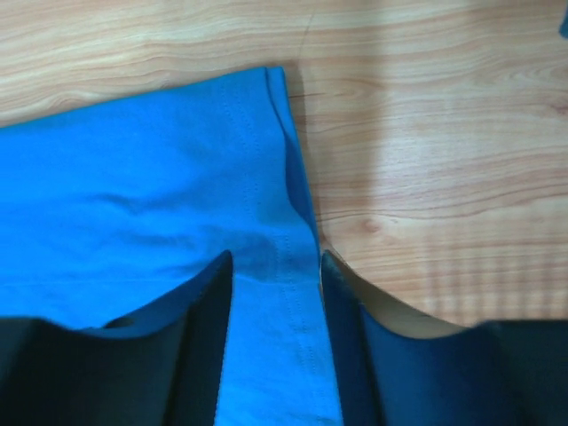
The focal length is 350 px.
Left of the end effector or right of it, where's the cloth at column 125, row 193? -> left
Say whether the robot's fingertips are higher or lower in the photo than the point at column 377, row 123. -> lower
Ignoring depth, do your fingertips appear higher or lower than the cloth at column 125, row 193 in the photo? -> lower
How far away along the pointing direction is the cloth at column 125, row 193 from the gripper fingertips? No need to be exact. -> 5 centimetres
